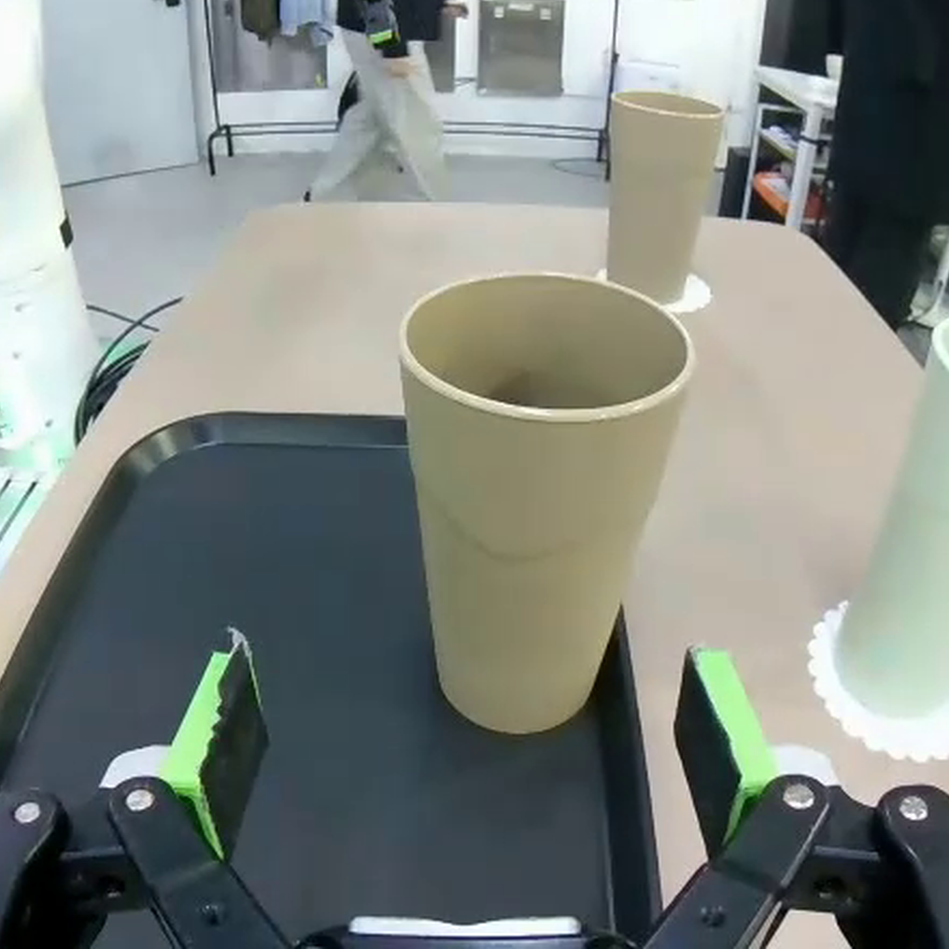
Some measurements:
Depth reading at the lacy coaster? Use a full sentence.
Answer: Relative to the camera, the lacy coaster sits at a depth of 287 mm.
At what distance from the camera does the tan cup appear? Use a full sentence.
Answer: The camera sees the tan cup at a depth of 202 mm.
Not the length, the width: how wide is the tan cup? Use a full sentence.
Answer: The real width of the tan cup is roughly 69 mm.
